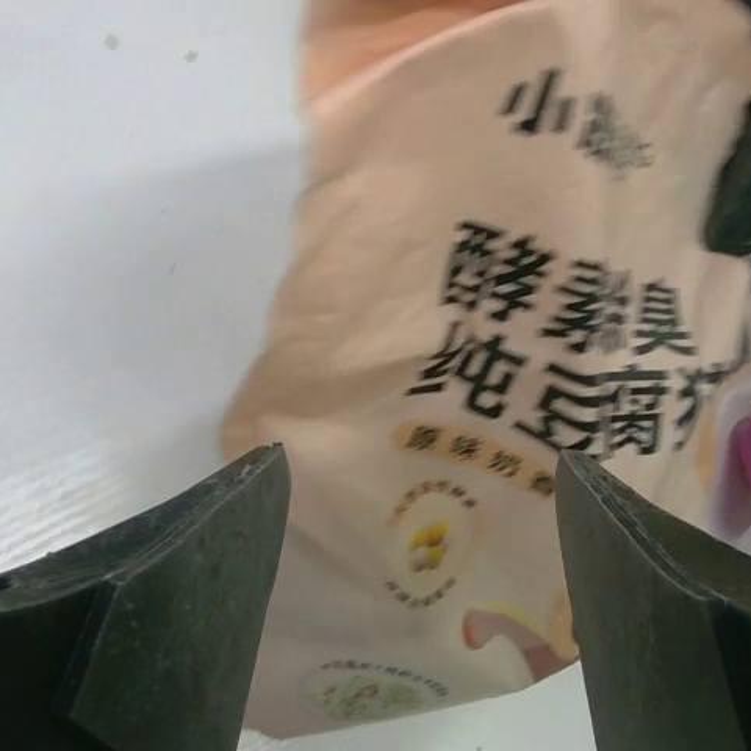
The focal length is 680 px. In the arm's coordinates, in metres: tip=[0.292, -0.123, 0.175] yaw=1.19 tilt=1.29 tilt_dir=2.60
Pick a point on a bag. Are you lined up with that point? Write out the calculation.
Bag: pixel (517, 321)
Going straight down, the gripper lands at: (378, 480)
Error right in the picture ~ 0.021 m
Error up in the picture ~ 0.035 m
Picture right, in the arm's axes = (cos(yaw), sin(yaw)) = (cos(1.19), sin(1.19)) = (0.372, 0.928)
Picture up, in the arm's axes = (-sin(yaw), cos(yaw)) = (-0.928, 0.372)
Move = error right * picture right + error up * picture up = 0.021 * (0.372, 0.928) + 0.035 * (-0.928, 0.372) = (-0.025, 0.033) m
Goal = tip + move = (0.292, -0.123) + (-0.025, 0.033) = (0.267, -0.090) m
Distance to move = sqrt((-0.025)**2 + 0.033**2) = 0.041 m
Lined up (within 0.02 m)? 0.041 >= 0.02, so no
